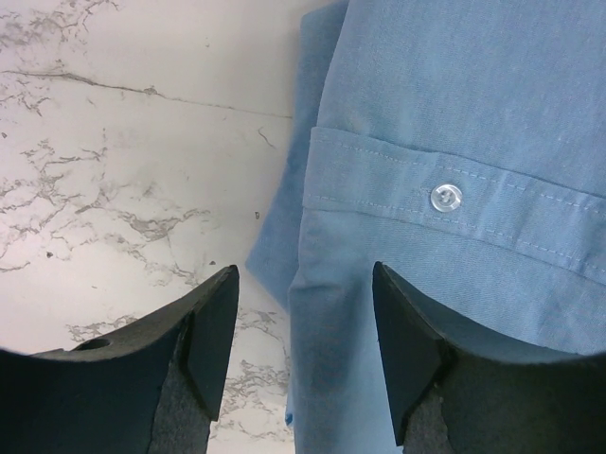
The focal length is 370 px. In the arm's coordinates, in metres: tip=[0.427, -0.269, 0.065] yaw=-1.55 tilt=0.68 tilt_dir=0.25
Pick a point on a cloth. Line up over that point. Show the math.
Cloth: pixel (478, 96)
Going straight down, the gripper lands at: (306, 270)
Error right in the image ≈ 0.064 m
Error up in the image ≈ 0.069 m
Image right, in the arm's axes = (cos(yaw), sin(yaw)) = (cos(-1.55), sin(-1.55)) = (0.021, -1.000)
Image up, in the arm's axes = (-sin(yaw), cos(yaw)) = (1.000, 0.021)
Move = error right · image right + error up · image up = 0.064 · (0.021, -1.000) + 0.069 · (1.000, 0.021) = (0.070, -0.063) m
New position = tip + move = (0.427, -0.269) + (0.070, -0.063) = (0.497, -0.332) m
Length of the move = √(0.070² + (-0.063)²) = 0.094 m
Lined up before the move (within 0.02 m)? 0.094 ≥ 0.02, so no
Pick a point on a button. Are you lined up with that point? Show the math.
Button: pixel (447, 196)
Going straight down, the gripper lands at: (306, 270)
Error right in the image ≈ 0.055 m
Error up in the image ≈ 0.032 m
Image right, in the arm's axes = (cos(yaw), sin(yaw)) = (cos(-1.55), sin(-1.55)) = (0.021, -1.000)
Image up, in the arm's axes = (-sin(yaw), cos(yaw)) = (1.000, 0.021)
Move = error right · image right + error up · image up = 0.055 · (0.021, -1.000) + 0.032 · (1.000, 0.021) = (0.033, -0.054) m
New position = tip + move = (0.427, -0.269) + (0.033, -0.054) = (0.460, -0.323) m
Length of the move = √(0.033² + (-0.054)²) = 0.063 m
Lined up (within 0.02 m)? 0.063 ≥ 0.02, so no
